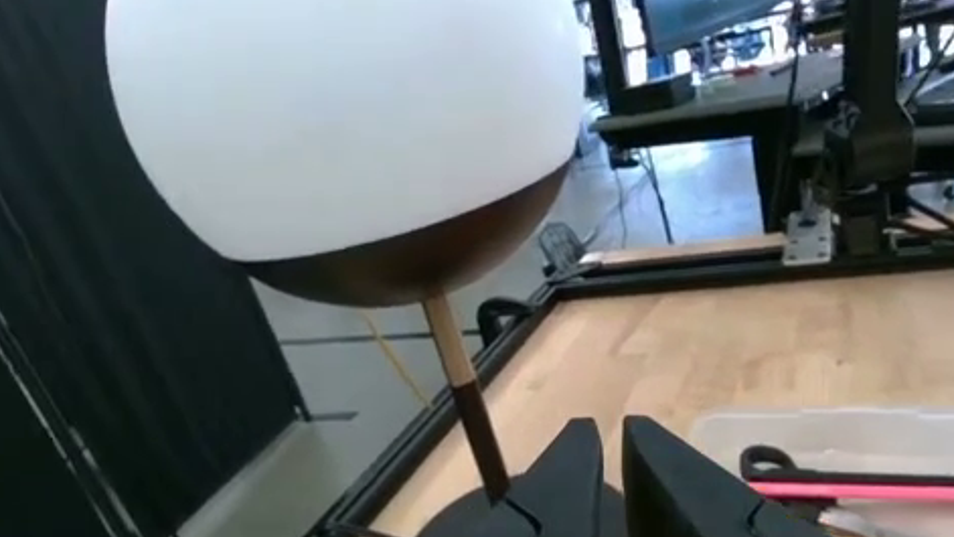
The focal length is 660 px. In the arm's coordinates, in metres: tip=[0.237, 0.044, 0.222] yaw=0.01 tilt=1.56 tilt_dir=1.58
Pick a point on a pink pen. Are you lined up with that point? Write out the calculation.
Pink pen: pixel (904, 491)
Spot straight below the gripper: below the image
Gap right in the image ≈ 0.156 m
Gap up in the image ≈ 0.224 m
Image right, in the arm's axes = (cos(yaw), sin(yaw)) = (cos(0.01), sin(0.01)) = (1.000, 0.010)
Image up, in the arm's axes = (-sin(yaw), cos(yaw)) = (-0.010, 1.000)
Move = gap right × image right + gap up × image up = 0.156 × (1.000, 0.010) + 0.224 × (-0.010, 1.000) = (0.154, 0.226) m
Goal = tip + move = (0.237, 0.044) + (0.154, 0.226) = (0.391, 0.270) m
Distance to move = √(0.154² + 0.226²) = 0.273 m
Lined up (within 0.02 m)? 0.273 ≥ 0.02, so no
